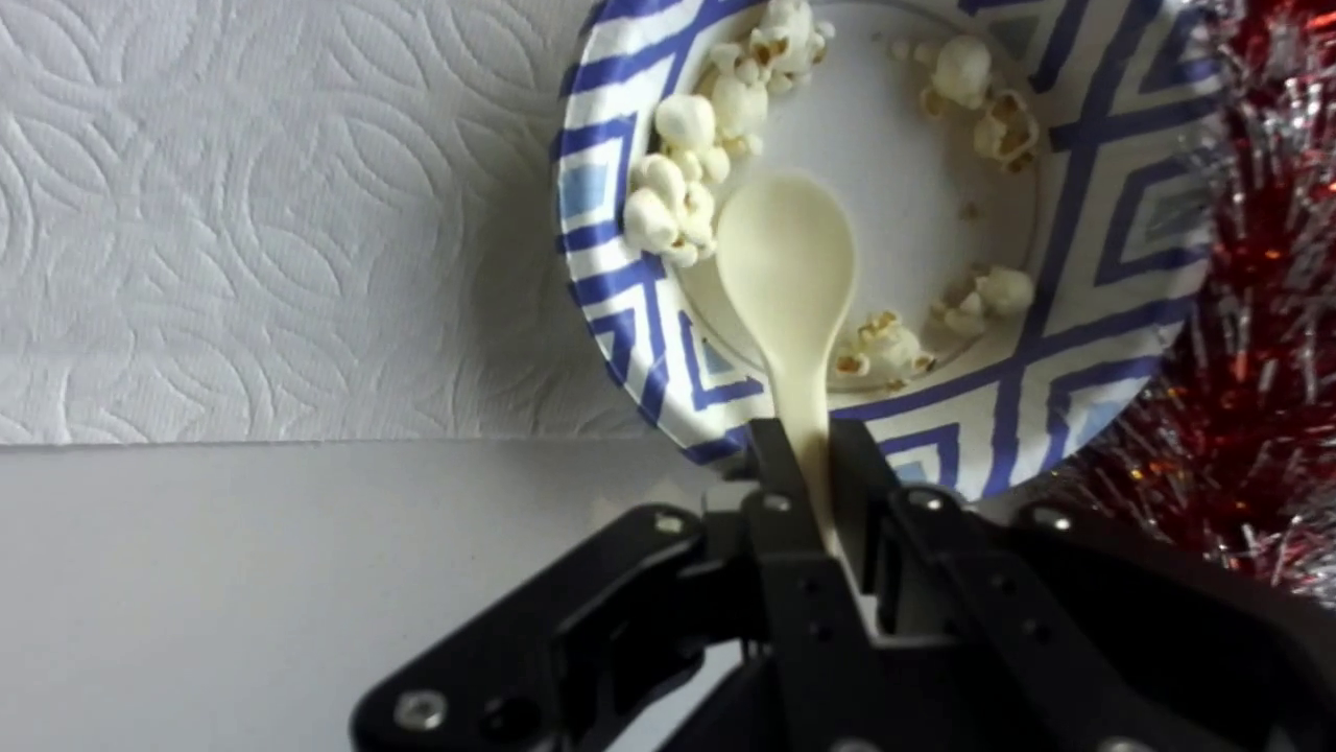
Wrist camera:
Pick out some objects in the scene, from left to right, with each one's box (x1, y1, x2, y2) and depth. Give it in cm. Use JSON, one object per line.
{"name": "white paper towel", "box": [0, 0, 649, 444], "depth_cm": 19.4}
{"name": "blue patterned paper plate", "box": [553, 0, 1217, 498], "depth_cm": 18.6}
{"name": "white popcorn piece", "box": [623, 187, 681, 255], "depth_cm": 17.5}
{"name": "white popcorn piece", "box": [654, 94, 731, 183], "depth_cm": 18.0}
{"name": "white popcorn piece", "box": [711, 69, 769, 156], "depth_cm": 19.0}
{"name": "white popcorn piece", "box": [748, 0, 835, 94], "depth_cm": 18.3}
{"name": "white popcorn piece", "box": [858, 311, 934, 379], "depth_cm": 19.6}
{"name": "white popcorn piece", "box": [931, 34, 993, 110], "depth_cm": 19.0}
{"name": "white popcorn piece", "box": [974, 90, 1040, 166], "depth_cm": 19.5}
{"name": "white popcorn piece", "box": [975, 265, 1035, 319], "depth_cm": 19.6}
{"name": "red silver tinsel garland", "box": [1053, 0, 1336, 608], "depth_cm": 18.6}

